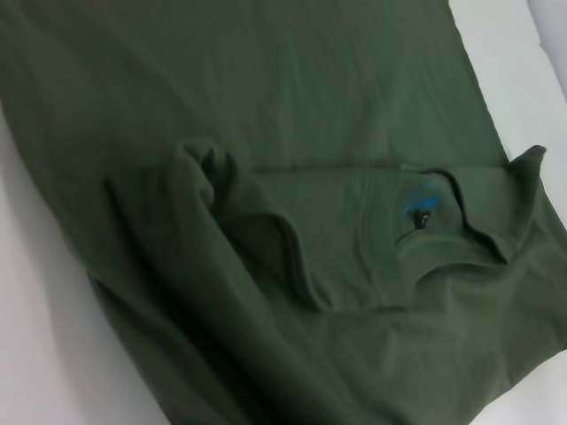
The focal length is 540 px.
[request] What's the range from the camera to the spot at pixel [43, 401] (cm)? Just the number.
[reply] 18.7
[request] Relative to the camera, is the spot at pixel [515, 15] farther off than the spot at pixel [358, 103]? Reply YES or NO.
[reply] YES
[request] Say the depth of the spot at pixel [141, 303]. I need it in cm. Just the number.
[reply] 22.2
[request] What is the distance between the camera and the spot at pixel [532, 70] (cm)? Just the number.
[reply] 77.3
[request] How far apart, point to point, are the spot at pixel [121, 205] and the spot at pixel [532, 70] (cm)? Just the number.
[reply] 71.7
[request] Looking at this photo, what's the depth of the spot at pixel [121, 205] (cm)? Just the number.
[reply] 23.3
